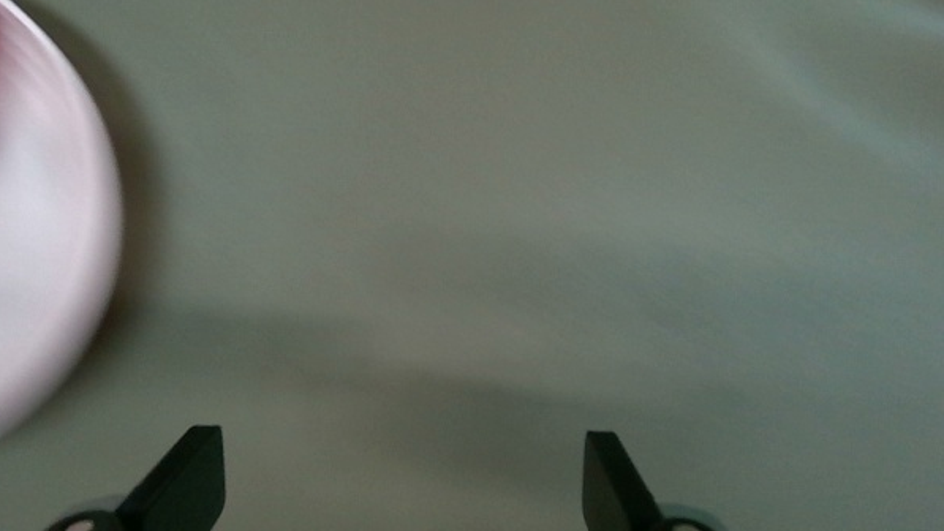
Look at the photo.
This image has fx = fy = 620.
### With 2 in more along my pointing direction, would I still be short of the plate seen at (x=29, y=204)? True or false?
True

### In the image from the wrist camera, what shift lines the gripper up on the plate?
6.2 in left and 2.6 in up should do it.

